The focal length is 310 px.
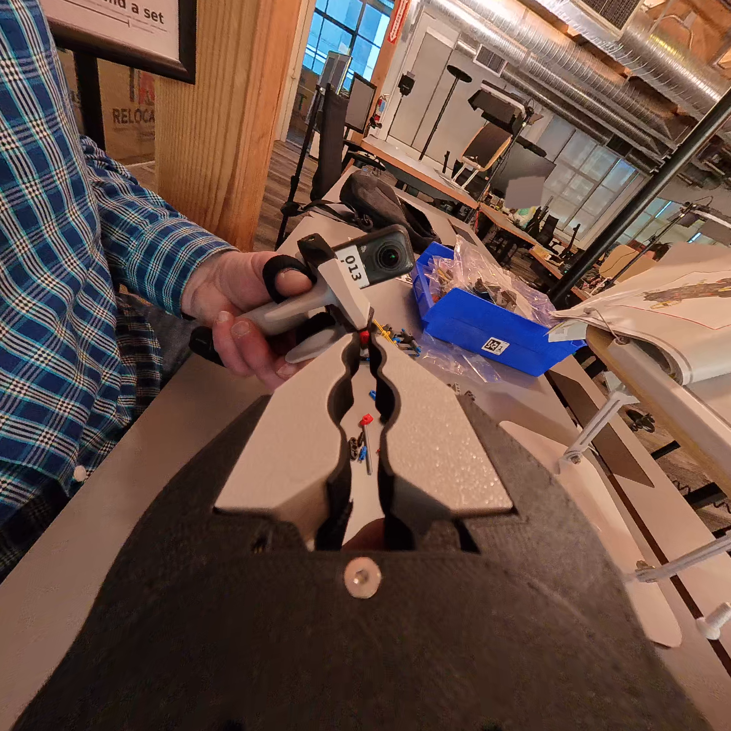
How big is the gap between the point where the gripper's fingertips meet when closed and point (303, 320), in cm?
9.7

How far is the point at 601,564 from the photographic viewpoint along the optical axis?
0.055m

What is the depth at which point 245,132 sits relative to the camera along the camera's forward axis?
583 mm

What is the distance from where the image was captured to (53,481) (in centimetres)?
18.8

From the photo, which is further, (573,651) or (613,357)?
(613,357)

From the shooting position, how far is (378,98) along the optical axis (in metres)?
4.123

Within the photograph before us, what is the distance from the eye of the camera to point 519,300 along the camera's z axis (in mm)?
533

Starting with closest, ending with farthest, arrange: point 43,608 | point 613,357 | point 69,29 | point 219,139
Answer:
point 43,608, point 613,357, point 69,29, point 219,139

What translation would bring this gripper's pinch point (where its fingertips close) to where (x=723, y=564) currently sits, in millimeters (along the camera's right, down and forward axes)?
(484, 283, 262)

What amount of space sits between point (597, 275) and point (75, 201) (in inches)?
114.35

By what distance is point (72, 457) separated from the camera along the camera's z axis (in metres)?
0.196

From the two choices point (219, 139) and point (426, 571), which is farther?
point (219, 139)

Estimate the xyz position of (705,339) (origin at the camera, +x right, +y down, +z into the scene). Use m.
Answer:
(0.295, -0.023, 0.266)

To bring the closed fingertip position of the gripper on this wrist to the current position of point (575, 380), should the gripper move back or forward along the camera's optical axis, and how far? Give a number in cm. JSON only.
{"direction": "forward", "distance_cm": 53.1}

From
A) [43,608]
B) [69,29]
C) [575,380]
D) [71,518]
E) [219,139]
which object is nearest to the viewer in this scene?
[43,608]

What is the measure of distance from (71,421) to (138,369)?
11.7 cm

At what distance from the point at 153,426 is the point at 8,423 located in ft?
0.283

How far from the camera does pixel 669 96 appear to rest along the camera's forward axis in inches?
148.72

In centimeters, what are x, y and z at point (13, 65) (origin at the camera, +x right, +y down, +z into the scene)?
(-17.6, -15.0, 15.3)

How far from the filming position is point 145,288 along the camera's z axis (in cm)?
28.1

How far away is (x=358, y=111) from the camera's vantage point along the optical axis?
2.336 metres

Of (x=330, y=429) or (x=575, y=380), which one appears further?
(x=575, y=380)

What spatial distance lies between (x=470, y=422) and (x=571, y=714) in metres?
0.055

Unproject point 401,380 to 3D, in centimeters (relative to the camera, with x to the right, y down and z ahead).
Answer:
(1.2, 0.5, 10.1)

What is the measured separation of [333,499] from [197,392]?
25.3 centimetres

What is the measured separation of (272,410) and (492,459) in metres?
0.060

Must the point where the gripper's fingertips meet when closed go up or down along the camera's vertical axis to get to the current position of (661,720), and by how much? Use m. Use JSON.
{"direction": "down", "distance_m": 0.059}
